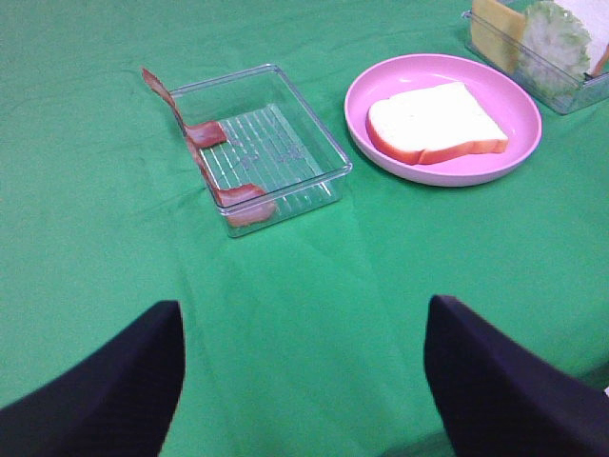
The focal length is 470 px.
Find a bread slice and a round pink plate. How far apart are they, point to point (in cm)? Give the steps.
Bread slice: at (434, 124), depth ~ 50.7 cm
Round pink plate: at (500, 95), depth ~ 55.4 cm
Gap across the image ~ 9.9 cm
Depth gap = 55.4 - 50.7 = 4.7 cm
Total distance = sqrt(gap across the image**2 + depth gap**2) = sqrt(9.9**2 + 4.7**2) = 11.0 cm
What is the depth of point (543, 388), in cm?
7.6
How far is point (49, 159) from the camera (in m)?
0.514
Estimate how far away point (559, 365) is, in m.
0.367
